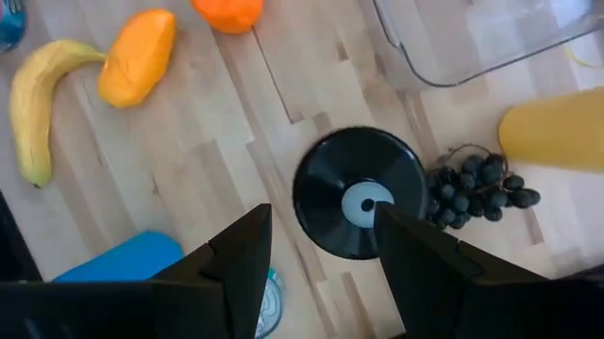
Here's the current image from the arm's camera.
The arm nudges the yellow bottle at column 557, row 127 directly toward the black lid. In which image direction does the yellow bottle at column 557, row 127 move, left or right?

left

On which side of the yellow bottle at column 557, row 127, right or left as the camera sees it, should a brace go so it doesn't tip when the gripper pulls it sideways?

left

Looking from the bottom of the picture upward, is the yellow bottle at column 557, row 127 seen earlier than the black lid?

no

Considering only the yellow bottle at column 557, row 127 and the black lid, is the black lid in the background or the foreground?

the foreground

